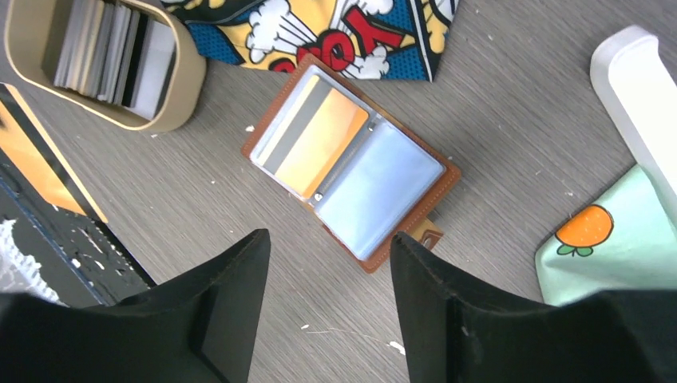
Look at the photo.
Input: To place the card holder seen at (351, 159) at the oval tray seen at (188, 80), would a person move it down or up in the picture?
Output: up
Input: In this wrist-camera shot, is the green cloth seen at (607, 255) to the right or the left of the oval tray seen at (188, 80)?
Output: right
Input: Keeping the card holder seen at (351, 159) where it is, which way must the green cloth seen at (607, 255) be moved to reach it, right or left?
Output: left
Input: Is the card holder seen at (351, 159) narrower than a width of 0.05 meters? Return a boolean.
Output: False
Input: Moving the oval tray seen at (188, 80) horizontally to reach the comic-print cloth seen at (343, 32): right or left?
Output: right
Input: Looking at the frame, which way is the card holder seen at (351, 159) from the comic-print cloth seen at (343, 32), up or down?
Output: down
Input: Assuming the card holder seen at (351, 159) stays put, should the green cloth seen at (607, 255) be carried down or up in the picture to reach it?
Output: up
